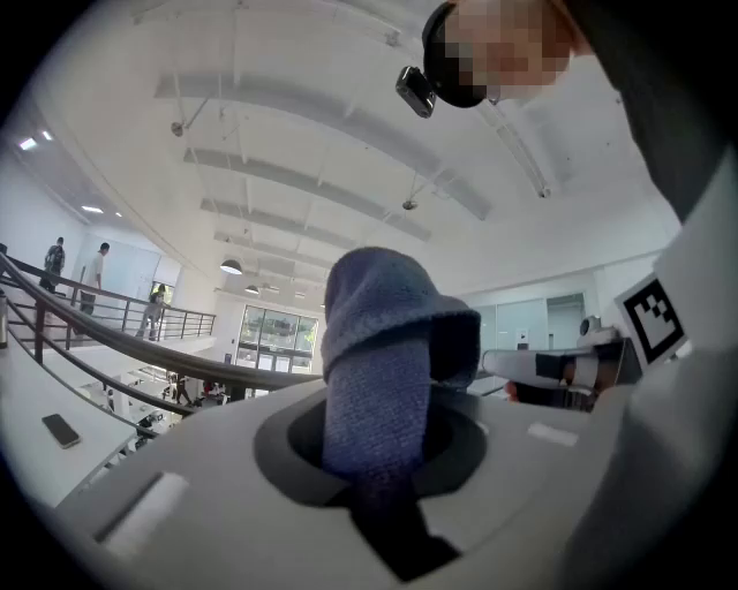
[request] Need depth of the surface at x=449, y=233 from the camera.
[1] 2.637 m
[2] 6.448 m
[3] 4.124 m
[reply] 1
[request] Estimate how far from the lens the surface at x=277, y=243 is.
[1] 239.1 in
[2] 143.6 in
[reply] 2
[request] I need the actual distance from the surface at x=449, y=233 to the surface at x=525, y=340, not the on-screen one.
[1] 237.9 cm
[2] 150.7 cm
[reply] 1
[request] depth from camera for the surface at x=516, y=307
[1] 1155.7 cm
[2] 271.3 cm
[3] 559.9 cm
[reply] 2
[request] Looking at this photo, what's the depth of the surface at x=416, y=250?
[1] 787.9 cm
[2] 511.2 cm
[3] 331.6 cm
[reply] 3
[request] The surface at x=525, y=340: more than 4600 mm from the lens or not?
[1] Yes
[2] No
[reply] 2
